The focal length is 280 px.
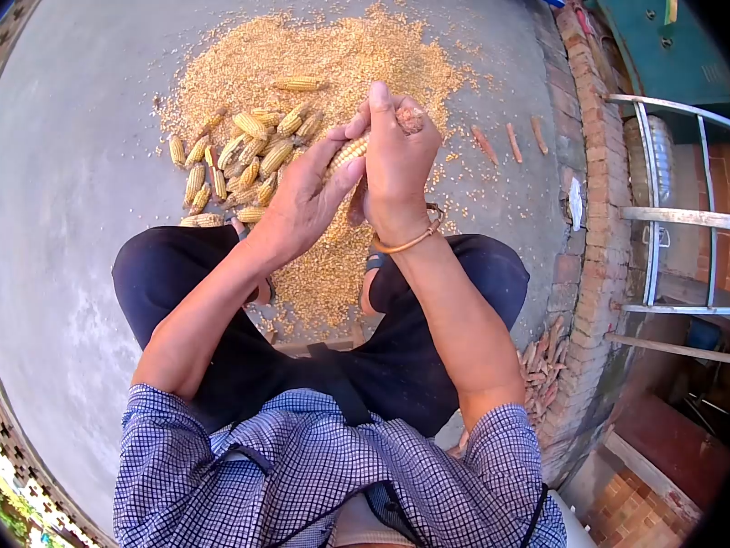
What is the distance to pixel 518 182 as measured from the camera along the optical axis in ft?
2.55

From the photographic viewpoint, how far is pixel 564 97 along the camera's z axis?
2.414ft

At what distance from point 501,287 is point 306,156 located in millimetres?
244

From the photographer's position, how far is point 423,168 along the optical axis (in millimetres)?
213

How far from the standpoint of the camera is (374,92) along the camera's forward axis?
19.6 centimetres

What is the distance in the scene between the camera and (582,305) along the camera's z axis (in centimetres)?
87.6

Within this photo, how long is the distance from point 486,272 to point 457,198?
0.53 m

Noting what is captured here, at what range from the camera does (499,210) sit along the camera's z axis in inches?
31.09

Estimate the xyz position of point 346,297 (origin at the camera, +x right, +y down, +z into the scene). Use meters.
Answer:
(-0.052, 0.063, 0.771)

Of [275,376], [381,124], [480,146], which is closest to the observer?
[381,124]

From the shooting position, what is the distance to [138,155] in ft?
1.91

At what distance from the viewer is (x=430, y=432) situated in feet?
1.29

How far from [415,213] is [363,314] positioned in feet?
1.91

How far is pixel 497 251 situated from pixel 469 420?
0.20 metres

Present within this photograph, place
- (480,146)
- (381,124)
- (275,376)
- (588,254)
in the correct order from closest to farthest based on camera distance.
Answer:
(381,124)
(275,376)
(480,146)
(588,254)

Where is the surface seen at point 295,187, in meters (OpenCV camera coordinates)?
(-0.056, -0.070, 0.215)

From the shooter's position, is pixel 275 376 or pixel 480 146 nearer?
pixel 275 376

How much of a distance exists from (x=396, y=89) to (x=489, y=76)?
364mm

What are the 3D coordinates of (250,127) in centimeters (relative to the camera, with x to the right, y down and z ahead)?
(-26.4, -34.3, 55.4)

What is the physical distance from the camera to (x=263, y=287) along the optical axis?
2.316 feet

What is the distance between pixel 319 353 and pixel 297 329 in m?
0.36

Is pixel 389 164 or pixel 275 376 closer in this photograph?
pixel 389 164
